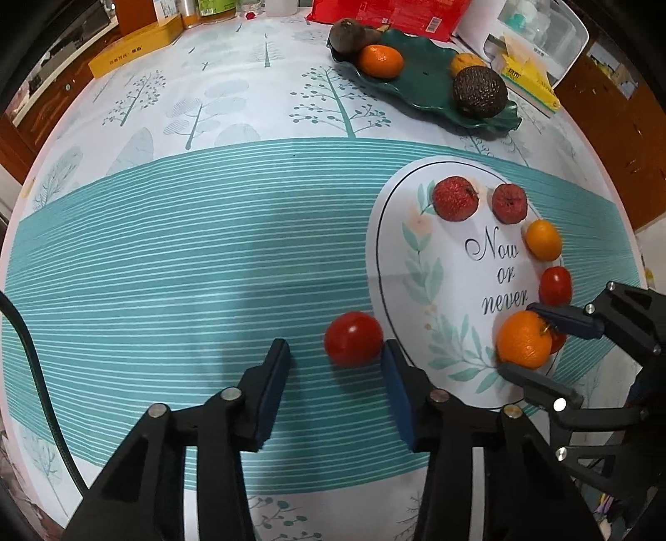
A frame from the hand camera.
### What's the depth of pixel x=357, y=414 in this frame (m)? Return JSON.
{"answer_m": 0.122}

### depth from camera for pixel x=391, y=177
Measure in m. Return JSON.
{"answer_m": 0.165}

### Camera-wise, pixel x=520, y=135 or pixel x=243, y=264, which is closer? Return JSON.
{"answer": "pixel x=243, y=264"}

### Which is more close to camera, pixel x=471, y=152 or pixel x=182, y=142? Return JSON.
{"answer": "pixel x=182, y=142"}

### Pixel x=374, y=129 — depth (m)? Return JSON.
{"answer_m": 0.178}

### Now find how far pixel x=357, y=414 is from pixel x=471, y=152. Measure in m. Return JSON.
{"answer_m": 0.232}

